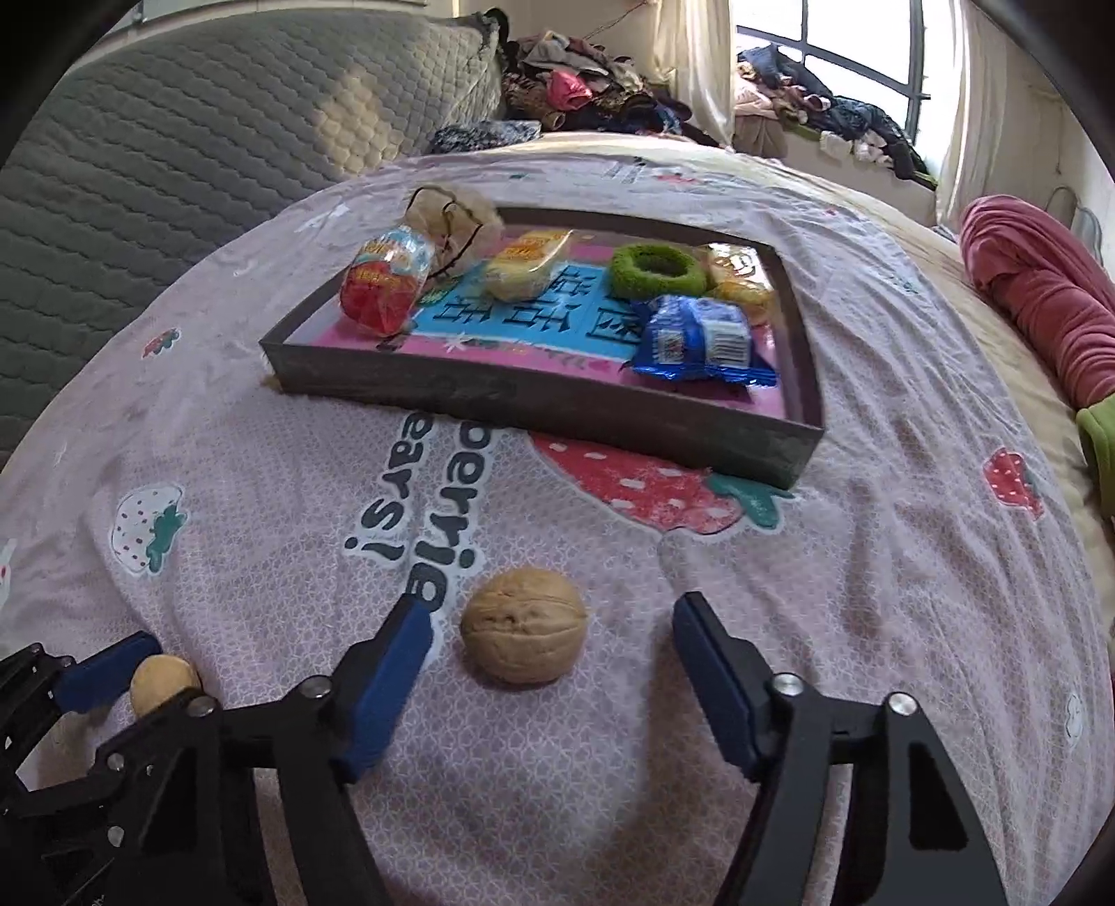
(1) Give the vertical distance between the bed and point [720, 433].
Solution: Its height is 2 cm.
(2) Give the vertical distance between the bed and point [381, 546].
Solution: It's 0 cm up.
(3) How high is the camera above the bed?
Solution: It's 12 cm up.
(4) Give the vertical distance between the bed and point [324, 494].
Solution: Its height is 0 cm.
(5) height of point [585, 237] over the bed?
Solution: Its height is 4 cm.
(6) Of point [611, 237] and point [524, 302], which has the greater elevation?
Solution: Point [611, 237] is higher.
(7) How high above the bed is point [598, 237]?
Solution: It's 4 cm up.
